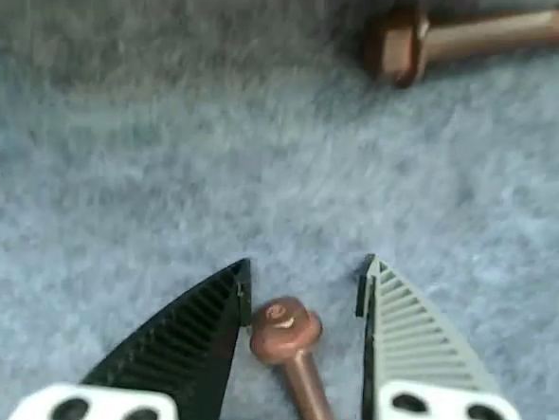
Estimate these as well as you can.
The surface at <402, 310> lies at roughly 103mm from the camera.
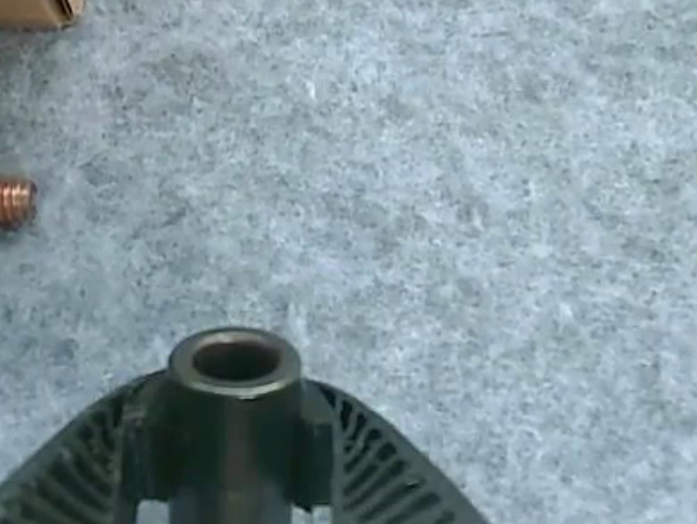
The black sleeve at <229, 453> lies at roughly 105mm from the camera.
